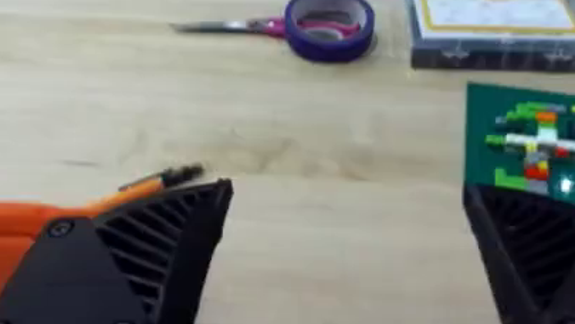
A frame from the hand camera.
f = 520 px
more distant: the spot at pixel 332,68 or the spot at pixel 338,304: spot at pixel 332,68
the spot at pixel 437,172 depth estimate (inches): 16.5
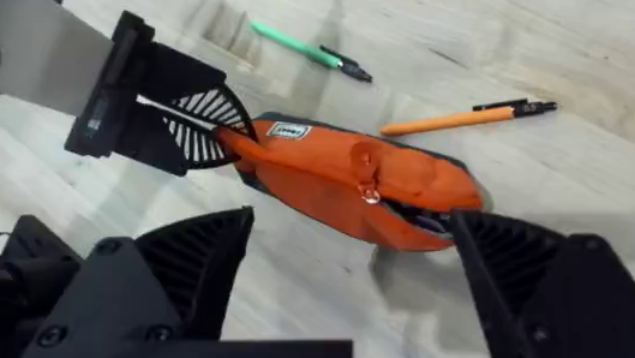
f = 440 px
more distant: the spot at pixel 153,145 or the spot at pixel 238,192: spot at pixel 238,192
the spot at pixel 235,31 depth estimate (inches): 18.6
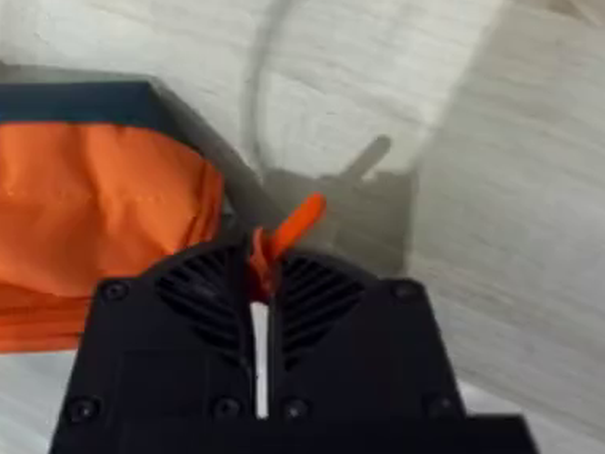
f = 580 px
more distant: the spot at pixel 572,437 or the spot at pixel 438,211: spot at pixel 572,437
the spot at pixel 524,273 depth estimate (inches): 8.5
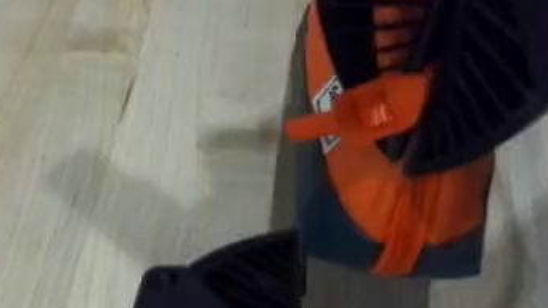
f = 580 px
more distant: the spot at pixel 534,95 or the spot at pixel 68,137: spot at pixel 68,137
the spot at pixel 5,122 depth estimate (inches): 13.2
